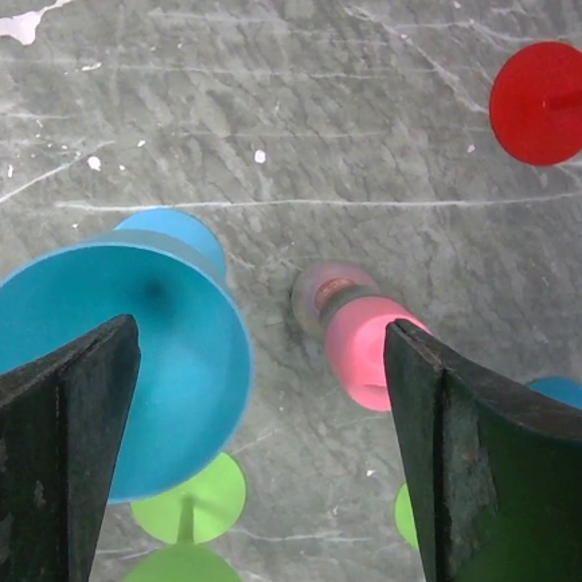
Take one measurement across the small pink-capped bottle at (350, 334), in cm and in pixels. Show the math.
Actual size ≈ 3.7 cm
Edge pixels: (328, 361), (385, 296)
Size in pixels = √((385 − 328)² + (361 − 296)²) = 86 px
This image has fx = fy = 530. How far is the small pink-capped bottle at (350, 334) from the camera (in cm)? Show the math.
Distance from the camera = focal length × actual size ÷ size in pixels = 530 × 3.7 ÷ 86 = 22.8 cm
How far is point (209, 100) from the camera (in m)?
0.30
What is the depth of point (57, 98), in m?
0.29
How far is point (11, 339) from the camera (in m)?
0.17
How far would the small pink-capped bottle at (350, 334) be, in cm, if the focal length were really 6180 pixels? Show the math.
Distance from the camera = focal length × actual size ÷ size in pixels = 6180 × 3.7 ÷ 86 = 265.9 cm
